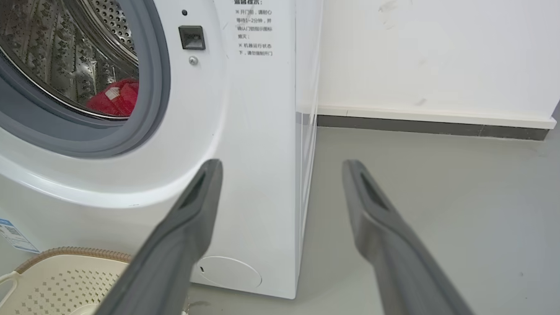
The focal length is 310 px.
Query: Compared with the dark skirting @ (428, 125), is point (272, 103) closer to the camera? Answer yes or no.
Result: yes
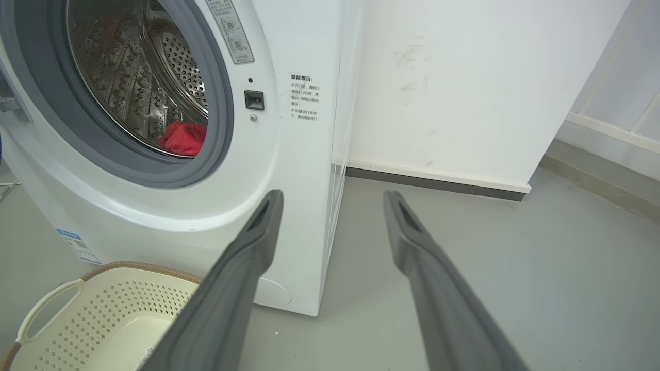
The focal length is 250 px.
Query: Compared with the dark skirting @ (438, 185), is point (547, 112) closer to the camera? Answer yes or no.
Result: yes
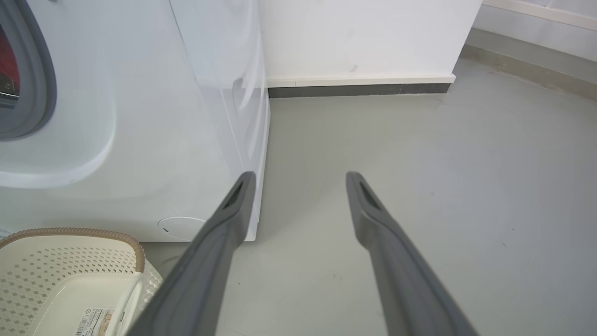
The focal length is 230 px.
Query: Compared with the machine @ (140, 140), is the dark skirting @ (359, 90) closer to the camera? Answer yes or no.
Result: no
